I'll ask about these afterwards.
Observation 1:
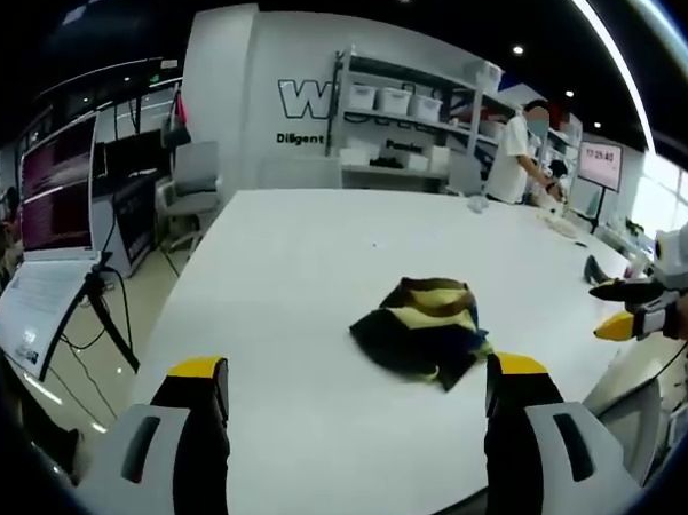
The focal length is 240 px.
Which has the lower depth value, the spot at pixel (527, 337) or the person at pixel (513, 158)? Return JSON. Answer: {"answer": "spot at pixel (527, 337)"}
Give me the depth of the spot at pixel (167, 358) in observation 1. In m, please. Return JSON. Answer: {"answer_m": 0.276}
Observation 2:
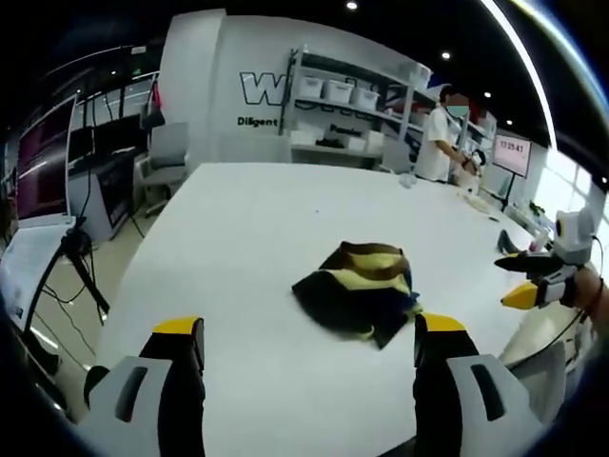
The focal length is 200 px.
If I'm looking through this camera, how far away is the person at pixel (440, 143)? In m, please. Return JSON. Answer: {"answer_m": 1.266}
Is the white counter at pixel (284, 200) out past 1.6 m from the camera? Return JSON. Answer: {"answer": false}
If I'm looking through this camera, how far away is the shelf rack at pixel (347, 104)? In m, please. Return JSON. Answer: {"answer_m": 1.951}
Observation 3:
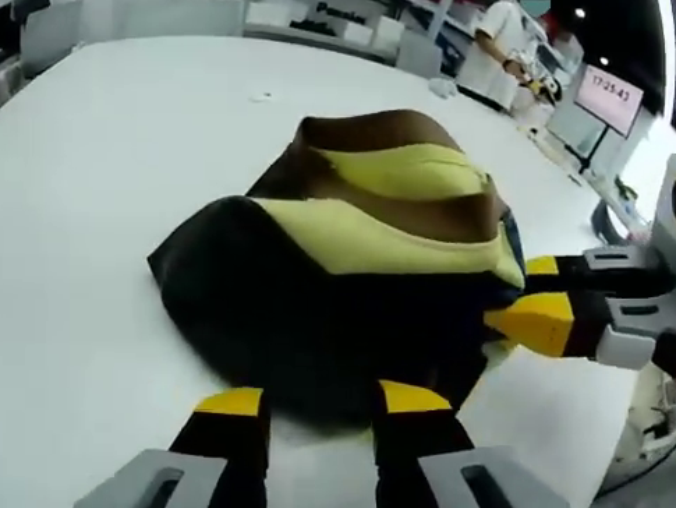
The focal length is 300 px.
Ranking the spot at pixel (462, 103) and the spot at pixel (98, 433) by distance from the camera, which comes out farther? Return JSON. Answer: {"answer": "spot at pixel (462, 103)"}
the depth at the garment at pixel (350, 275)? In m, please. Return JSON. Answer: {"answer_m": 0.109}
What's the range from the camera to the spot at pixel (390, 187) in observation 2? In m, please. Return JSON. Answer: {"answer_m": 1.001}
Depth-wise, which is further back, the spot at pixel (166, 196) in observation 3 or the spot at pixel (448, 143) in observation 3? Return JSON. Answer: {"answer": "spot at pixel (166, 196) in observation 3"}
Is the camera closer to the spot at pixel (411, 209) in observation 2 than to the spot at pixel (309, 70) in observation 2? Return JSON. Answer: {"answer": true}
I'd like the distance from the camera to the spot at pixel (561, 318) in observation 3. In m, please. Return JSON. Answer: {"answer_m": 0.103}
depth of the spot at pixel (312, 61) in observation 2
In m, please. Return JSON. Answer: {"answer_m": 1.791}
